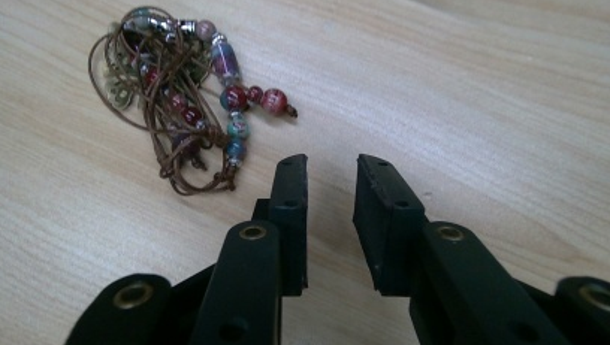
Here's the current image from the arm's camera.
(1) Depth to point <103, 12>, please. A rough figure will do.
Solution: 14 cm.
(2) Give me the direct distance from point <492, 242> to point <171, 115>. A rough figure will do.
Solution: 13 cm.
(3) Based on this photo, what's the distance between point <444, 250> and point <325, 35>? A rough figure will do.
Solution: 10 cm.
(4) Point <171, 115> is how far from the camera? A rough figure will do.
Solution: 12 cm.
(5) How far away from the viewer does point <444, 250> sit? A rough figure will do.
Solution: 7 cm.
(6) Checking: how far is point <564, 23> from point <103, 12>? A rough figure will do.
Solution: 19 cm.
